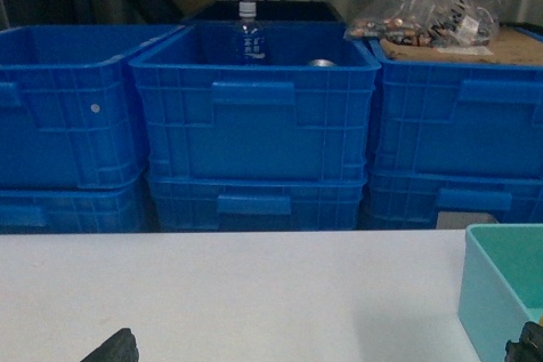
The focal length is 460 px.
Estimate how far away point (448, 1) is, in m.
0.78
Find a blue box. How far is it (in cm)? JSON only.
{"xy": [281, 121], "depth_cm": 60.0}
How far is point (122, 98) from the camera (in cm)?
57.9
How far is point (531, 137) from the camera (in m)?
0.64
